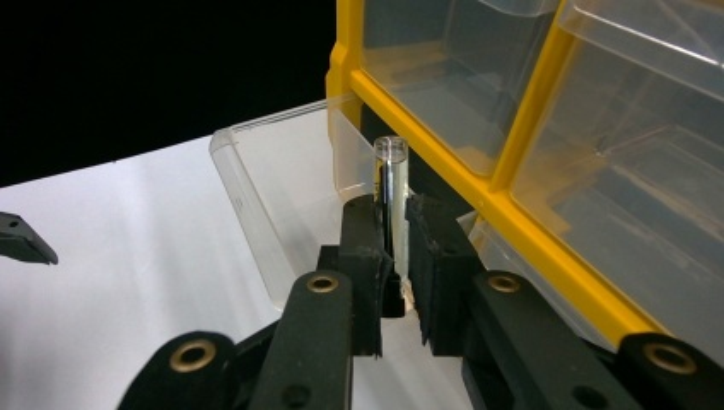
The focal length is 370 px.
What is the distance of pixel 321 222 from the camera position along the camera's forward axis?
293mm

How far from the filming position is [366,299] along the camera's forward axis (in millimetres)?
75

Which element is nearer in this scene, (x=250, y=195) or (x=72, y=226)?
(x=250, y=195)

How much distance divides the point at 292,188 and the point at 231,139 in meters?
0.07

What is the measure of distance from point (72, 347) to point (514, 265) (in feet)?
0.85

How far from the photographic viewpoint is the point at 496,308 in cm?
6.2

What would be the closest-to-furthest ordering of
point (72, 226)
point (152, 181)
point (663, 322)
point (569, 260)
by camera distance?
point (663, 322)
point (569, 260)
point (72, 226)
point (152, 181)

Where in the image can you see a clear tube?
[391,183]

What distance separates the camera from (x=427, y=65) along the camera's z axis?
0.566 feet

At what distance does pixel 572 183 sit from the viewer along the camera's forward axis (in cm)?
12.7

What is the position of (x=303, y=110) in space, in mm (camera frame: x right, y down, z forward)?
(-36, -59, 231)

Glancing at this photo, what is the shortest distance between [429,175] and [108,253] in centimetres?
24.2

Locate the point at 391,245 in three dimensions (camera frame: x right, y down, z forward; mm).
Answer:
(8, 10, 94)

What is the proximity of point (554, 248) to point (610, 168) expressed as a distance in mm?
37

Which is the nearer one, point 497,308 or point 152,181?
point 497,308

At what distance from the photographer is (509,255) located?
15.5 centimetres

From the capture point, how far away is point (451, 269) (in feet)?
0.25

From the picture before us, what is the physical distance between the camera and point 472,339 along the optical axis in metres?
0.07
